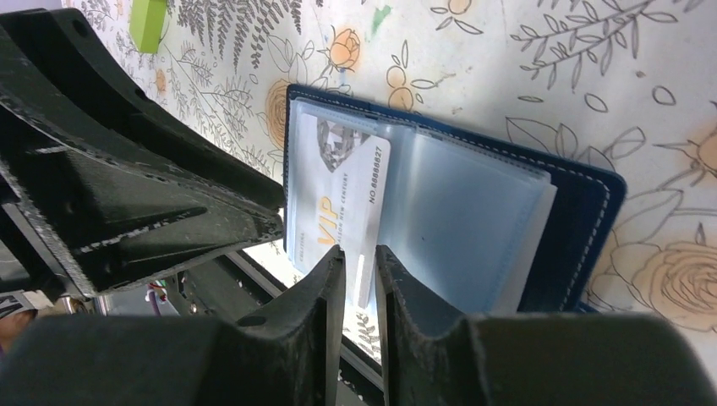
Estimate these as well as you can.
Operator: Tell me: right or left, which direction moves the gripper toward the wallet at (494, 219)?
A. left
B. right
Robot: B
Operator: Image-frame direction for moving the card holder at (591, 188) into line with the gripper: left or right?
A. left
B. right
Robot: A
